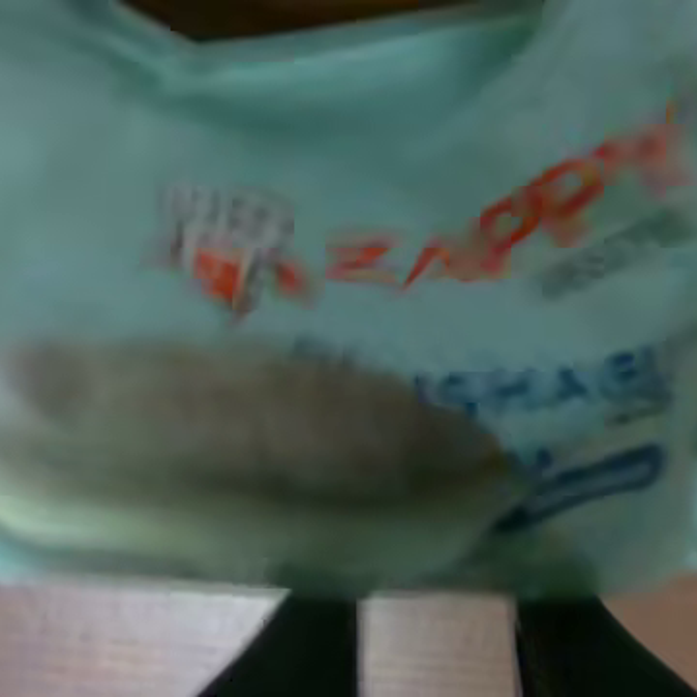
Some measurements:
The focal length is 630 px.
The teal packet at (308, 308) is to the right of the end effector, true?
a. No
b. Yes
a.
